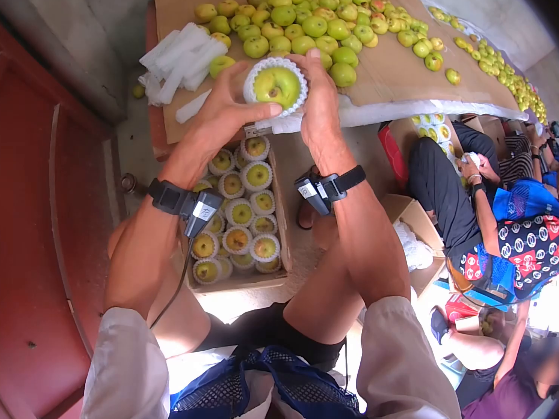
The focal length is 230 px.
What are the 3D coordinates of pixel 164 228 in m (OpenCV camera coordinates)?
(-0.147, 0.023, 0.269)

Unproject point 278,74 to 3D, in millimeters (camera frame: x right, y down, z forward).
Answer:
(4, -181, 272)

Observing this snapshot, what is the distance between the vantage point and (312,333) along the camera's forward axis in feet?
1.373

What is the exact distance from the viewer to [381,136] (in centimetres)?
93.5

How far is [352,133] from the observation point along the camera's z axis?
0.948 metres

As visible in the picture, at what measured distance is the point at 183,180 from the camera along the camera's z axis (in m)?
0.266

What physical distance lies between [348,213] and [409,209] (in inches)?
20.39

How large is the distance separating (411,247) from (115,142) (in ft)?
3.931

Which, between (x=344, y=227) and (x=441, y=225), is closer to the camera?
(x=344, y=227)

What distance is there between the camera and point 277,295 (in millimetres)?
810

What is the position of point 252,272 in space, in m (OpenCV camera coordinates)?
(-0.080, 0.195, 0.692)

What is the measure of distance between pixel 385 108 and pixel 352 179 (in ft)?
1.139

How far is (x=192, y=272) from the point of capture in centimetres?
56.2

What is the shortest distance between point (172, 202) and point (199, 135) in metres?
0.087

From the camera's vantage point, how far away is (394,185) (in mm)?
856

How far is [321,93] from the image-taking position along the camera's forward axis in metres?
0.263

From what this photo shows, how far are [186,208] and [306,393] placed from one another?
0.958 feet

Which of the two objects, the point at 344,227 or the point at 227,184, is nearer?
the point at 344,227

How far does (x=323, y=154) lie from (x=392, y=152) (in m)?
0.770

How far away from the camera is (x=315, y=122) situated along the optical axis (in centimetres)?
28.1
